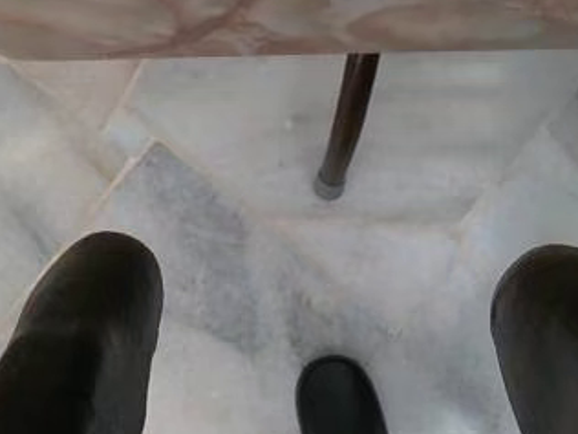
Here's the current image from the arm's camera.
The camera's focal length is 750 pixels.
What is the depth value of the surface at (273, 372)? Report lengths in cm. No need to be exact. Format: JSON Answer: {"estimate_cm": 64}
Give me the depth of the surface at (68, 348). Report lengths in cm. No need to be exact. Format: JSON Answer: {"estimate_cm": 7}
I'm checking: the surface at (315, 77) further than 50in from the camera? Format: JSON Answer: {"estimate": false}
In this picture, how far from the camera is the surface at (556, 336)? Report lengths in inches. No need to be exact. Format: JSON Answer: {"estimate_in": 3}
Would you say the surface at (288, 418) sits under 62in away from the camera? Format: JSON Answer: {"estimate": true}
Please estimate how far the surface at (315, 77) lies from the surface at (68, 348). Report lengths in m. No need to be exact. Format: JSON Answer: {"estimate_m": 0.59}
